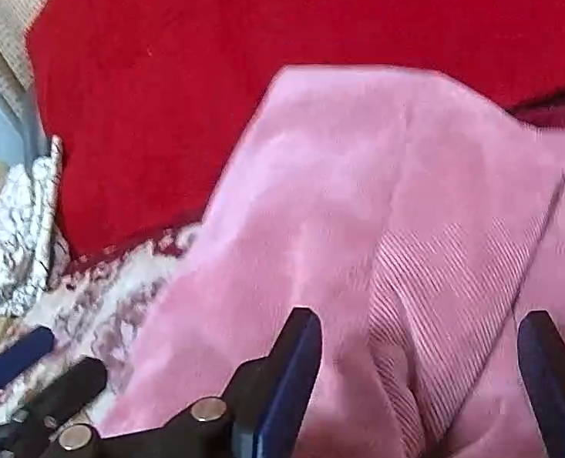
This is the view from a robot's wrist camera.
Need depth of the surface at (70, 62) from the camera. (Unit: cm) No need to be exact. 80 cm
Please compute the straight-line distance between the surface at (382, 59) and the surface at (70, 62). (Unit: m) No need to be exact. 0.65 m
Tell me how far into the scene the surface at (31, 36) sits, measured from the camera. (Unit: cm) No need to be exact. 92 cm
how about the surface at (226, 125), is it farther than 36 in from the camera No
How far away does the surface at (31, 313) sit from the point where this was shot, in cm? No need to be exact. 77 cm
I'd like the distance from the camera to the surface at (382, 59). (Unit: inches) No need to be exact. 16 in
